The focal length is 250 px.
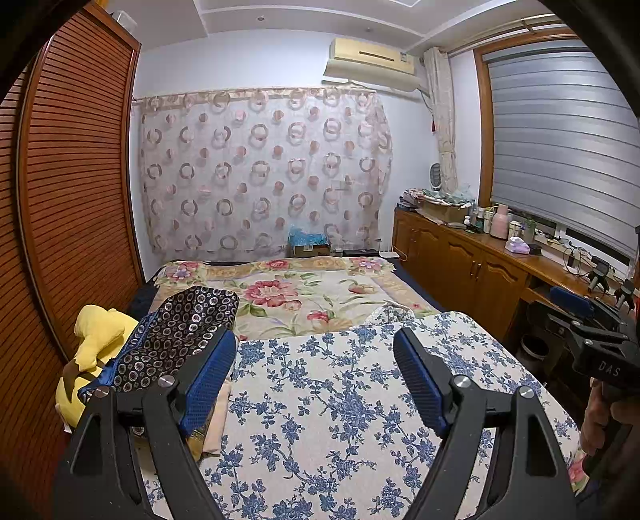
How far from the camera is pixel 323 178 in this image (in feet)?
6.399

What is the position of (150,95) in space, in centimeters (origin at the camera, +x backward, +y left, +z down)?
(-135.3, 138.7, -147.9)

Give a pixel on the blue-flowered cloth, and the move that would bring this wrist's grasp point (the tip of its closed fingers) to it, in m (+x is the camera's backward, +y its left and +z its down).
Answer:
(339,403), offset (-0.183, -0.036, 0.155)

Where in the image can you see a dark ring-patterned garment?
(176, 337)

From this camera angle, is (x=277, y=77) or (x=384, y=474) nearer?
(x=384, y=474)

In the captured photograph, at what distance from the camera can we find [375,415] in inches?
11.44

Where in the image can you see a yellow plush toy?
(96, 340)

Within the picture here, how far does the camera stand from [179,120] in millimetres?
1523

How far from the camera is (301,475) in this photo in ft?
0.686

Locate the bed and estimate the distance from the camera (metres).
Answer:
(321, 292), 1.137 metres

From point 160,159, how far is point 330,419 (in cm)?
217.0

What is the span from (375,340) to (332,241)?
1.741m

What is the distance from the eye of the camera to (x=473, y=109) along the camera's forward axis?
1.368m

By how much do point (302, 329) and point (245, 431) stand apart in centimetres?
61.9

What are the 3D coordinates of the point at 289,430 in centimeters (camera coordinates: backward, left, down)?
(-27.0, 3.2, 20.7)

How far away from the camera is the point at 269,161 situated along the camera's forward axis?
1826 mm

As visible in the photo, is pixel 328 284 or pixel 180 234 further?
pixel 180 234

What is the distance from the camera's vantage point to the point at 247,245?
204.3 cm

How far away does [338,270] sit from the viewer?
4.480ft

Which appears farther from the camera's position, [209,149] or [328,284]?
[209,149]

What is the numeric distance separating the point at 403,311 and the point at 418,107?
1992mm
